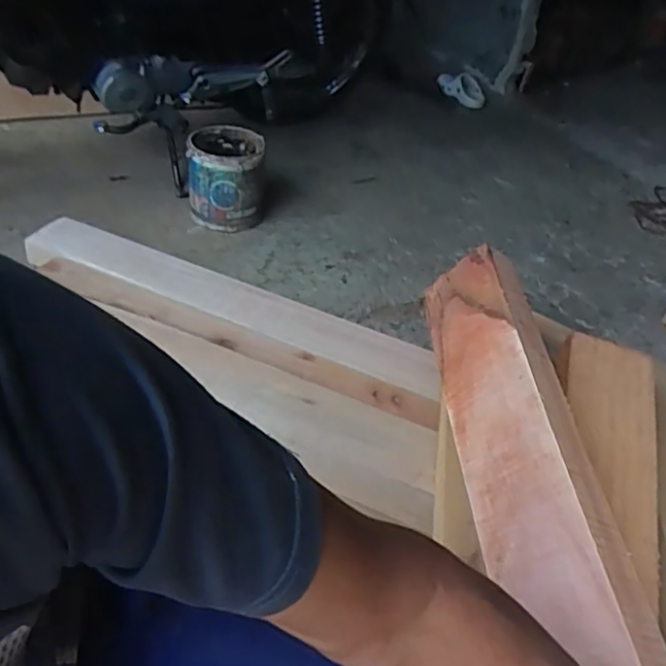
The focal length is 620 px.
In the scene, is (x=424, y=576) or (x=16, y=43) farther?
(x=16, y=43)

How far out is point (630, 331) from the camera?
4.737 ft

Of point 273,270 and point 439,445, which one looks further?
point 273,270

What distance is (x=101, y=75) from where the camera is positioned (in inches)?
54.27

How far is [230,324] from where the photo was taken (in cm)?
113.5

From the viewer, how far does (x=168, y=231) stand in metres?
1.543

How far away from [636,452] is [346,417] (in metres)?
0.402

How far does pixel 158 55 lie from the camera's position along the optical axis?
1.400 meters

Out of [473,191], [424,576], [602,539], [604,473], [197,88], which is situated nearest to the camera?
[424,576]

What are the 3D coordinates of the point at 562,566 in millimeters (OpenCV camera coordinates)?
(205, 209, 557)

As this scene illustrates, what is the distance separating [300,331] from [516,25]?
5.926 feet

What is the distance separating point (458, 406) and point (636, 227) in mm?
1319

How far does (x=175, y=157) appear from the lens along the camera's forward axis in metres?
1.560

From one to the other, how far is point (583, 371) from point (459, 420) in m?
0.269

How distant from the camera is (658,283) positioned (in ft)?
5.218

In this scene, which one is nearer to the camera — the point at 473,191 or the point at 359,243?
the point at 359,243

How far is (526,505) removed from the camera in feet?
2.001

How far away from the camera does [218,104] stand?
5.820 feet

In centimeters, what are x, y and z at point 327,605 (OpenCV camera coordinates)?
(-0.3, 13.2, 30.3)

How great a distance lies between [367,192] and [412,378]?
0.788m

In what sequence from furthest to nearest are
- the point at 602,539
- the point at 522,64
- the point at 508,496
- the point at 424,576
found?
the point at 522,64, the point at 508,496, the point at 602,539, the point at 424,576

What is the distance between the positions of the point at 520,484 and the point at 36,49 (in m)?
1.266

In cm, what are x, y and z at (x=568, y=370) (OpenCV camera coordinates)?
(33.4, 5.3, 88.5)
